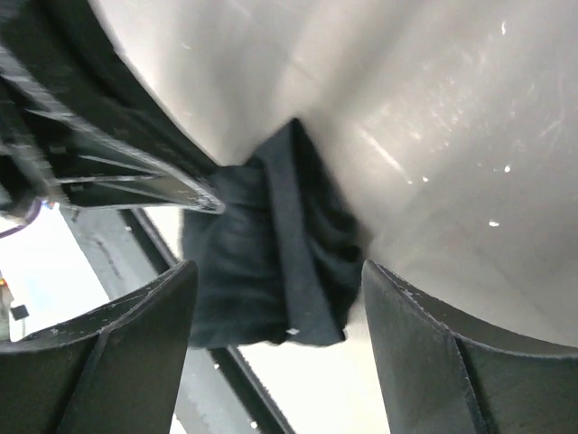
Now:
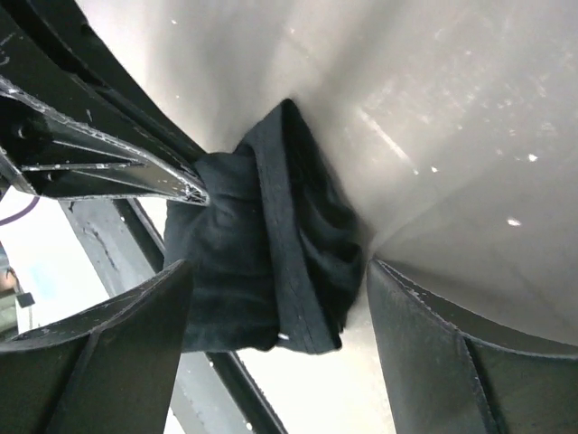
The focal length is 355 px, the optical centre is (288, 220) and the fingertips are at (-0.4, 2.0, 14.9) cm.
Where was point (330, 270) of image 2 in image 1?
[335, 270]
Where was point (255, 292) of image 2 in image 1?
[267, 292]
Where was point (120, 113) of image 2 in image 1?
[146, 131]
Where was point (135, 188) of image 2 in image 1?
[153, 198]
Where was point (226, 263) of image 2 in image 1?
[240, 266]
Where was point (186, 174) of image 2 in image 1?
[200, 186]
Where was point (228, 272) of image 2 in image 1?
[243, 274]
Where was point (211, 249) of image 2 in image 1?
[226, 253]
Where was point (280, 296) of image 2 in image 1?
[290, 294]
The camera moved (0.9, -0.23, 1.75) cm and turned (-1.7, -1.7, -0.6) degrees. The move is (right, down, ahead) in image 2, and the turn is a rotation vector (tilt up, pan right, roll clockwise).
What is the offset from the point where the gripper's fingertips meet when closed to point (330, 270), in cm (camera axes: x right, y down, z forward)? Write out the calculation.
Same point in image 1: (335, 270)
Lens distortion: small
Without the rotation = (335, 270) rotated by (1.7, 1.7, 0.6) degrees = (345, 260)
Disparity in x = 345 - 330 = 15 px
Pixels from centre = 345 - 288 = 57 px
Depth = (focal length × move right - pixels from centre × move ahead) / disparity = (355 × 0.9 - 57 × 1.75) / 15 = (319.5 - 99.75) / 15 = 219.75 / 15 = 14.7 cm
Right of the camera = (x - centre x) × depth / focal length = (330 - 288) × 14.7 / 355 = 1.7 cm
Down from the camera = (y - centre y) × depth / focal length = (270 - 220) × 14.7 / 355 = 2.1 cm
Offset = (right, down, depth) - fingertips = (1.7, 2.1, 14.7) - (-0.4, 2.0, 14.9) = (2.1, 0.1, -0.2) cm
If I closed now, would that point be between the fingertips? maybe
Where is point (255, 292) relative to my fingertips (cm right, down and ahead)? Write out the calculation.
Same point in image 1: (267, 292)
Lens distortion: small
Without the rotation = (267, 292) rotated by (1.7, 1.7, 0.6) degrees = (277, 281)
Disparity in x = 277 - 255 = 22 px
Pixels from centre = 277 - 288 = -11 px
Depth = (focal length × move right - pixels from centre × move ahead) / disparity = (355 × 0.9 - (-11) × 1.75) / 22 = (319.5 - (-19.25)) / 22 = 338.75 / 22 = 15.4 cm
Right of the camera = (x - centre x) × depth / focal length = (255 - 288) × 15.4 / 355 = -1.4 cm
Down from the camera = (y - centre y) × depth / focal length = (292 - 220) × 15.4 / 355 = 3.1 cm
Offset = (right, down, depth) - fingertips = (-1.4, 3.1, 15.4) - (-0.4, 2.0, 14.9) = (-1.0, 1.1, 0.5) cm
If I closed now, would that point be between the fingertips? maybe
